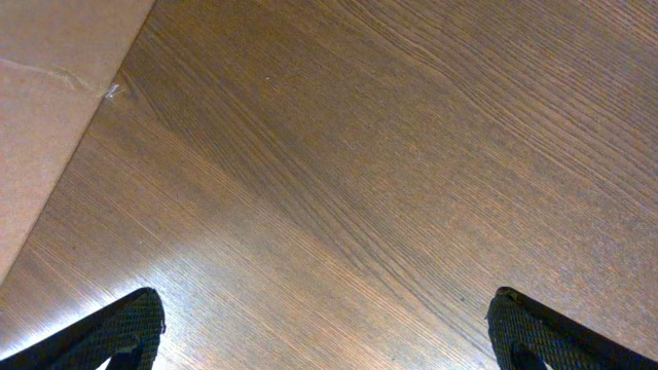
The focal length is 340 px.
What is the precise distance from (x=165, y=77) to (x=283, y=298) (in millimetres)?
237

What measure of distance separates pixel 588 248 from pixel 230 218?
0.304 meters

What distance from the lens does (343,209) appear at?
29.5cm

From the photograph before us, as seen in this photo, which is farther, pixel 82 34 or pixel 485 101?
pixel 82 34

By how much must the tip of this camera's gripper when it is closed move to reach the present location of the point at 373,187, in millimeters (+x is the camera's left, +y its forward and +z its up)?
(-38, 194, 32)

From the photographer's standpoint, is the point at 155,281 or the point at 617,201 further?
the point at 155,281

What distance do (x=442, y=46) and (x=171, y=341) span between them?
37.6cm

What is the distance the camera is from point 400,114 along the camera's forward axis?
0.280 metres

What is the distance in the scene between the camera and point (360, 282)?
0.297m

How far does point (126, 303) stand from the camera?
8.0 cm

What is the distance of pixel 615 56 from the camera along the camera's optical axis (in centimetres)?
25.0

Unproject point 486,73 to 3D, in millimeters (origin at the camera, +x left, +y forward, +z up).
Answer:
(-125, 267, 90)

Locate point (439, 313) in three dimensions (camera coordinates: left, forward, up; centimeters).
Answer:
(-9.4, 28.7, -11.1)

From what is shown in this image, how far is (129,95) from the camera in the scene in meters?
0.323

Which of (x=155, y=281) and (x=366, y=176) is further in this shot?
(x=155, y=281)

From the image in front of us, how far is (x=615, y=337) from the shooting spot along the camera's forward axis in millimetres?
264

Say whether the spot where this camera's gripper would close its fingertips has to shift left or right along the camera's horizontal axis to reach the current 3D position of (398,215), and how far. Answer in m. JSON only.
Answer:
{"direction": "right", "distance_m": 0.059}

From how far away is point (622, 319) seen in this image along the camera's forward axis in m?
0.263

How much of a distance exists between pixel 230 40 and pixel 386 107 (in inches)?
6.04

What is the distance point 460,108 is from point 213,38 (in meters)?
0.227

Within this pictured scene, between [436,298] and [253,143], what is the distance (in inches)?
8.34

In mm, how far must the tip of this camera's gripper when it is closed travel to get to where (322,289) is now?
217

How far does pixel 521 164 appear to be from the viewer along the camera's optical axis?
0.267 metres

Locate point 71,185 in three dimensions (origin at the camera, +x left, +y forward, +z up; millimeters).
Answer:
(269, 342, 0)

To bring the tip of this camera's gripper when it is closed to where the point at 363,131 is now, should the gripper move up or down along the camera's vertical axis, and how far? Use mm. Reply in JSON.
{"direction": "up", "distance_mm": 81}
